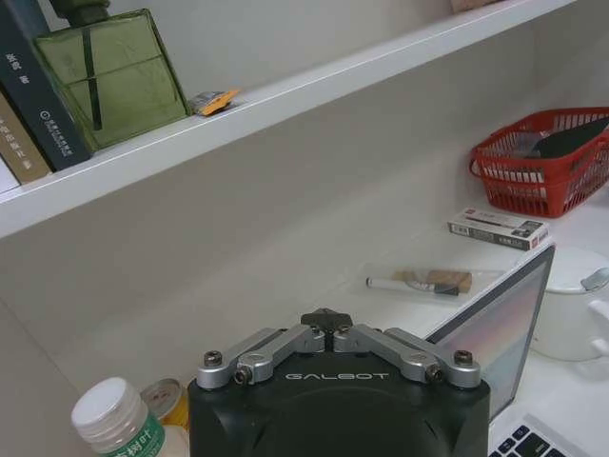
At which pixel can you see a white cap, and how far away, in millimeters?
(115, 413), 250 millimeters

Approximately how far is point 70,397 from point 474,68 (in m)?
0.805

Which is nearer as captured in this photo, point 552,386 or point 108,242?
point 552,386

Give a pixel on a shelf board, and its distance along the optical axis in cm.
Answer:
(284, 96), 26.2 cm

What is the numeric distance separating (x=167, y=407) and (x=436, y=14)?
67.5cm

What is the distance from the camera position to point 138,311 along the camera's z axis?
0.490 meters

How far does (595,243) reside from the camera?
0.547 m

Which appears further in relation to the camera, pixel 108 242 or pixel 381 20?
pixel 381 20

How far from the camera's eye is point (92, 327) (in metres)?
0.467

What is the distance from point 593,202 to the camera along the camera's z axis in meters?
0.634

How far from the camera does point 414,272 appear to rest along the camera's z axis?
0.594 metres

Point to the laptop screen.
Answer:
(495, 324)

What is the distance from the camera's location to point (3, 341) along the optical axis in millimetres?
373

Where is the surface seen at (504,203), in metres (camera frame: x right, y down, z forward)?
(0.366, -0.056, 0.684)

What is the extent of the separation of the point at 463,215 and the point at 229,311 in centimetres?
44.7

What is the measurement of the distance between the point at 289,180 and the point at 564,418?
418 millimetres

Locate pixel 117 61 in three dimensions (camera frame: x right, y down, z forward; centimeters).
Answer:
(-15.4, -14.1, 30.3)

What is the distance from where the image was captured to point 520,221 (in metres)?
0.610

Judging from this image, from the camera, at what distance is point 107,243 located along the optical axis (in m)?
0.451

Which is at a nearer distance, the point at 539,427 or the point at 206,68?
the point at 539,427
